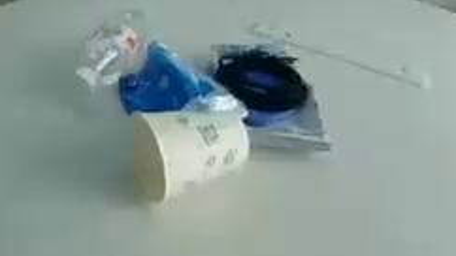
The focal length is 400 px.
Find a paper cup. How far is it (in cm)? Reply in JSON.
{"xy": [183, 147], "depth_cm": 29.2}
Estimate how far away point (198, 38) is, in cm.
59.8
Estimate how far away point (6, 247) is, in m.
0.246
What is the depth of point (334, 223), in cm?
30.7
